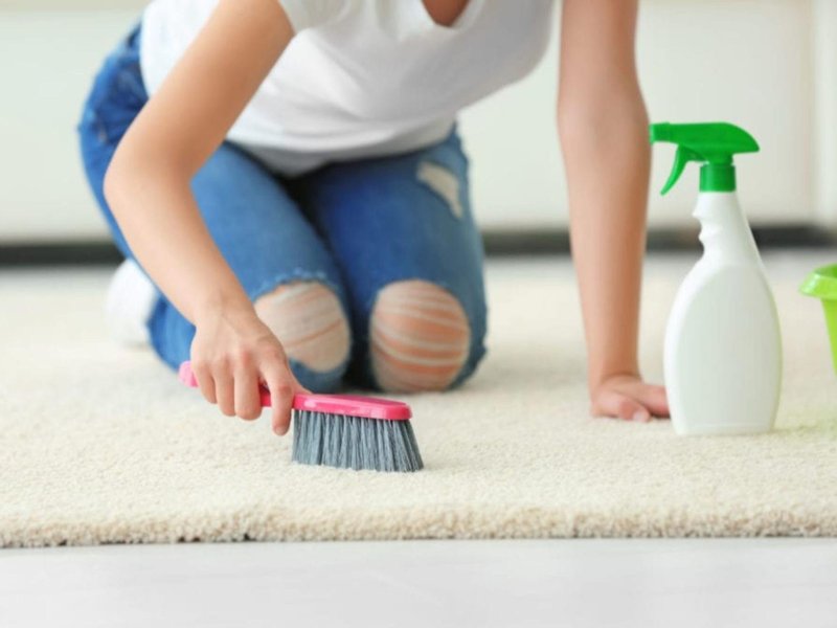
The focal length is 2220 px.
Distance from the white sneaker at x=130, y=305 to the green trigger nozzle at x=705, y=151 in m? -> It comes to 0.93 m.
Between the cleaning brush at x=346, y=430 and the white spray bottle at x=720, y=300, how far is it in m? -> It's about 0.34 m.
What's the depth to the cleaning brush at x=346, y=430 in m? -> Somewhere near 1.82 m.
